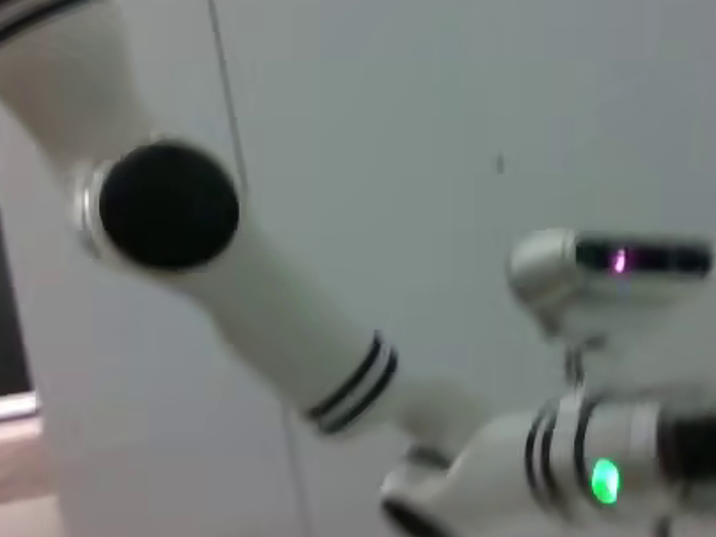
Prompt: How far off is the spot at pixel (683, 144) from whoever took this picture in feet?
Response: 4.8 ft

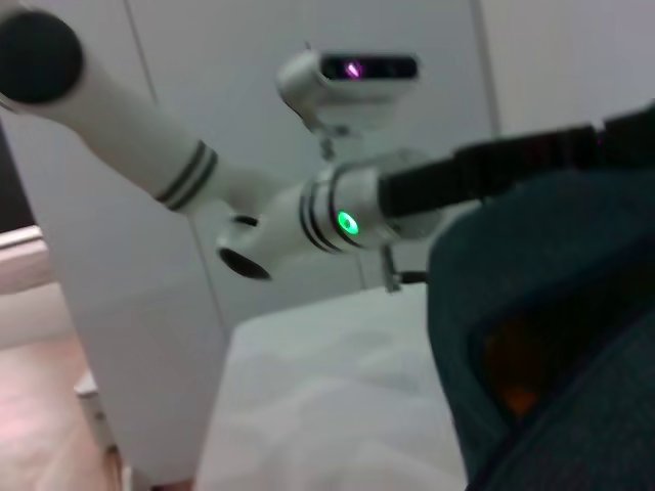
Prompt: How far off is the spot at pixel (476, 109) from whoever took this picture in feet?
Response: 4.7 ft

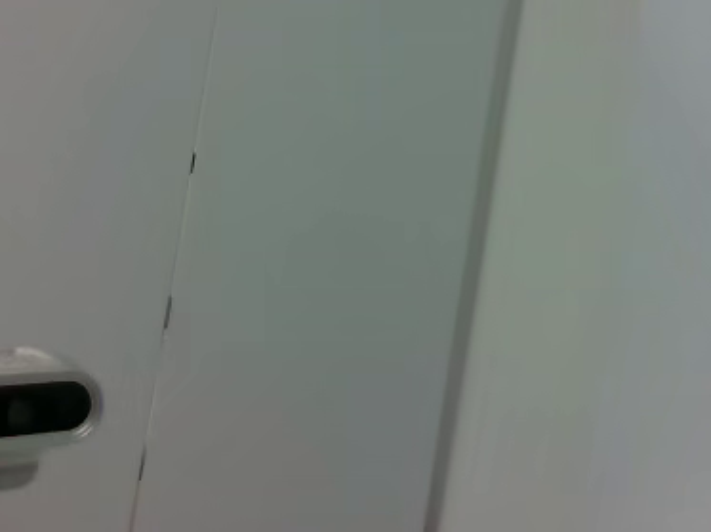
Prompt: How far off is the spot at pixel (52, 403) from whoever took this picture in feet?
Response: 1.1 ft

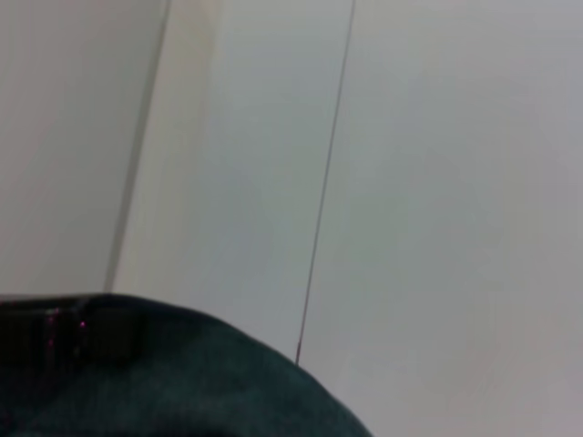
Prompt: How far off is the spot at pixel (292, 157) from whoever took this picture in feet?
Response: 2.7 ft

